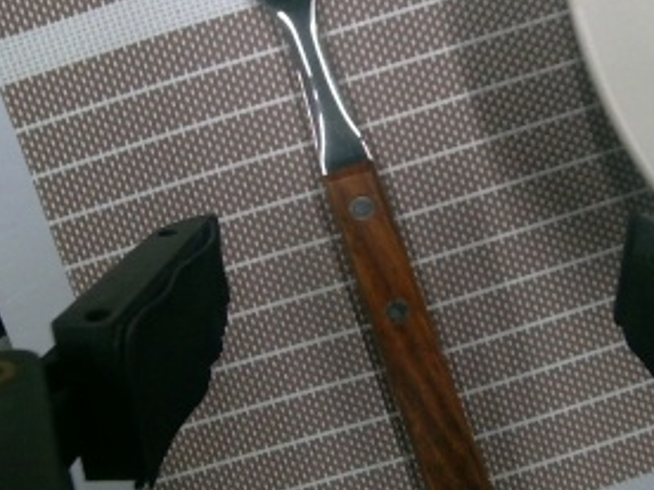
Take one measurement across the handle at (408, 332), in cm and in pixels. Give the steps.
Actual size ≈ 1.4 cm
Endpoints: (377, 344), (430, 324)
Apparent size = √((430 − 377)² + (344 − 324)²) = 57 px
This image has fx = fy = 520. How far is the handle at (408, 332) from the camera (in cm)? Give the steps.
Distance = focal length × actual size / apparent size = 520 × 1.4 / 57 = 12.8 cm
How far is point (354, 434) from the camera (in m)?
0.144
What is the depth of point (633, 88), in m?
0.101
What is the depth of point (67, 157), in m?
0.135
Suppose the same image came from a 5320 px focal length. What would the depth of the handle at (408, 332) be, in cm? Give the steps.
Distance = focal length × actual size / apparent size = 5320 × 1.4 / 57 = 130.7 cm
